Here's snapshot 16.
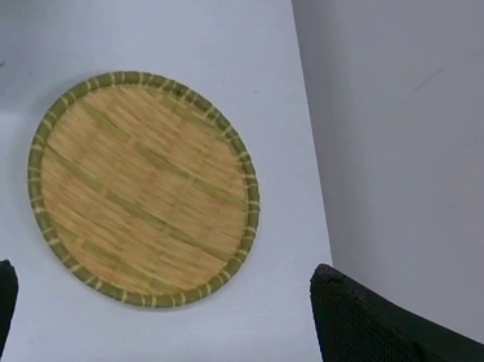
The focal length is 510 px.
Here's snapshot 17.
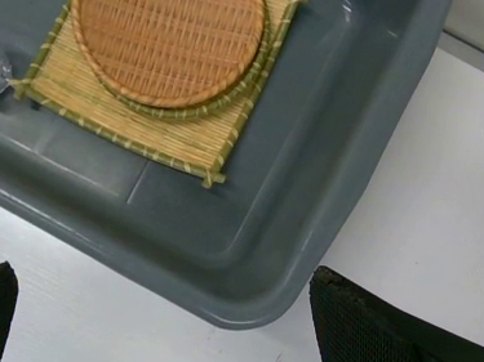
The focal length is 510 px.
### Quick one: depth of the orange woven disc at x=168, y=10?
around 18.9 in

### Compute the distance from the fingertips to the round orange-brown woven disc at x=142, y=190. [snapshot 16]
around 9.0 in

